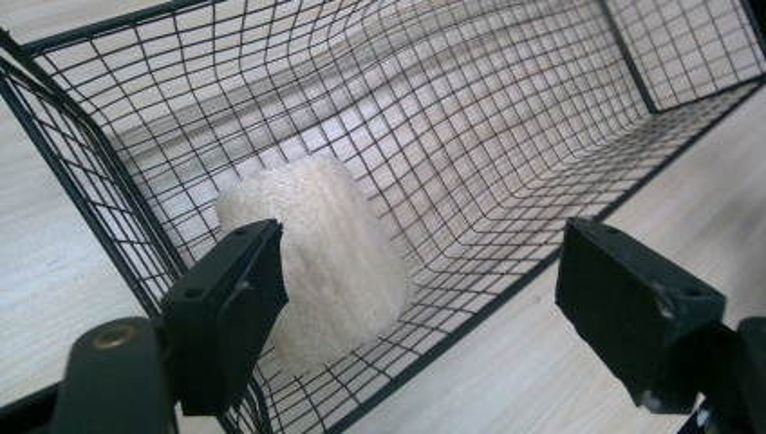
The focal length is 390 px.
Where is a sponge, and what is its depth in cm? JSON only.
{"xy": [347, 279], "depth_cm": 15.2}
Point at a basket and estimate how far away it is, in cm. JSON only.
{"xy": [501, 113], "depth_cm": 26.6}
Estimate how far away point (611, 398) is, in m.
0.271
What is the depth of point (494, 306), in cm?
14.8
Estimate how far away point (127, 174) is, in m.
0.176
